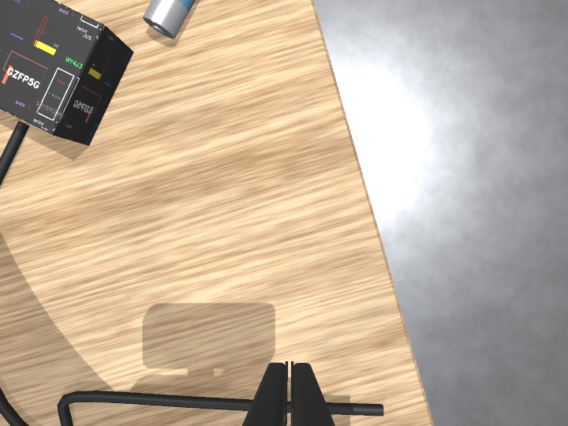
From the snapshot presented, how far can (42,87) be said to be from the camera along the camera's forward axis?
0.746 ft

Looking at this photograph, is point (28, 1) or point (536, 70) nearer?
point (28, 1)

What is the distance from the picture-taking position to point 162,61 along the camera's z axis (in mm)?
265

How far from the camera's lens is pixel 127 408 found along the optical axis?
26.9 centimetres

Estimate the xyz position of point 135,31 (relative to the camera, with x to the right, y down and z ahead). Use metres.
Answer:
(-0.094, -0.114, 0.266)

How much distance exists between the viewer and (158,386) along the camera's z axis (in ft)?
0.878

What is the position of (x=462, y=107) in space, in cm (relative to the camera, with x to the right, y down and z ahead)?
(39.5, -23.3, 93.4)

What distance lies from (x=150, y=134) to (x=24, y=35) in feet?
0.269

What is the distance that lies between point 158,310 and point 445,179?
0.811m

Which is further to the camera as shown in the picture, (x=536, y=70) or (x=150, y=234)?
(x=536, y=70)

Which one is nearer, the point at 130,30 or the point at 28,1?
the point at 28,1

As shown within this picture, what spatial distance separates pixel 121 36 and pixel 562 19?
101.6cm

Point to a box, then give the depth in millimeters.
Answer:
[57, 67], 227 millimeters

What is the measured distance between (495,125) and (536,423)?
0.663 meters

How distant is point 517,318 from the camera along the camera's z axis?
0.933 metres

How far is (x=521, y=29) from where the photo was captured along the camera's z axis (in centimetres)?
92.6

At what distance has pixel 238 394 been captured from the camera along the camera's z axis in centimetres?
26.5

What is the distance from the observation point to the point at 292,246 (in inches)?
10.35
